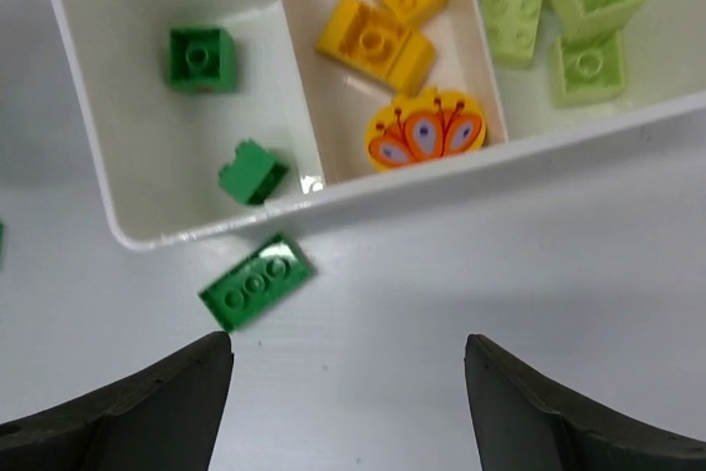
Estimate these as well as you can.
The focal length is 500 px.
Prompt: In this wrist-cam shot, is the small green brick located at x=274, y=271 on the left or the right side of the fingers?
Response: left

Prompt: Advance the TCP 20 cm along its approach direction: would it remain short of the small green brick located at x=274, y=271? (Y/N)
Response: N.

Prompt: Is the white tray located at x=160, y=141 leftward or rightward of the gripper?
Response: left

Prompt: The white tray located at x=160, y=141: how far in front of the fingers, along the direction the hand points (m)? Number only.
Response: 0.141

